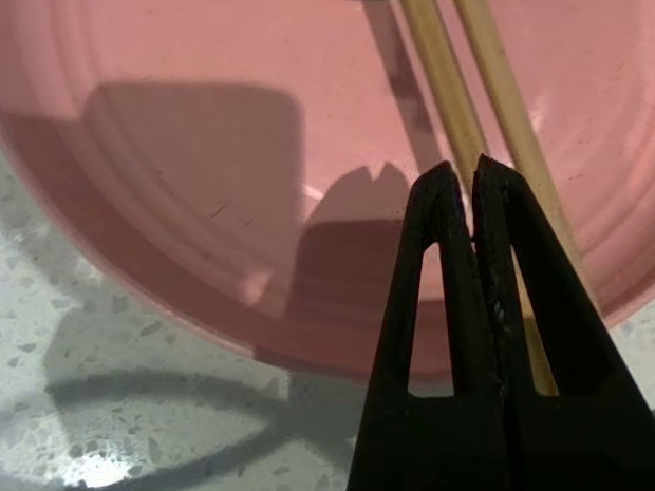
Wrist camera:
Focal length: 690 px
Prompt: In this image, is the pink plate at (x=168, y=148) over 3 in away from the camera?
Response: Yes

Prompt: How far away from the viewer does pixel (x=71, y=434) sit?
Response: 7.5 in.

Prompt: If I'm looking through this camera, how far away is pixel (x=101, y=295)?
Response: 7.6 in.

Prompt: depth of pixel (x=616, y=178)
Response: I'd say 6.9 in.

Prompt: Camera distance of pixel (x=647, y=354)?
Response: It's 7.3 in away.

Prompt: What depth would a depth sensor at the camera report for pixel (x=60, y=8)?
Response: Maybe 7.0 in.

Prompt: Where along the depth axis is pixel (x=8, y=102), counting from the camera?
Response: Roughly 6.4 in from the viewpoint.

